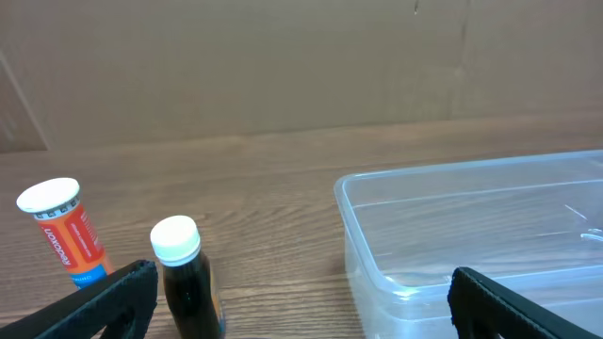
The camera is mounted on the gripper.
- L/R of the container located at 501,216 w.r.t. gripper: right
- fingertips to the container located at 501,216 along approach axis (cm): 20.8
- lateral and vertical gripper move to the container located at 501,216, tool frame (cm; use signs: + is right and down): [21.9, 12.0]
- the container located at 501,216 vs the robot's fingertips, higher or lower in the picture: higher
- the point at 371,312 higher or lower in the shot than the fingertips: lower
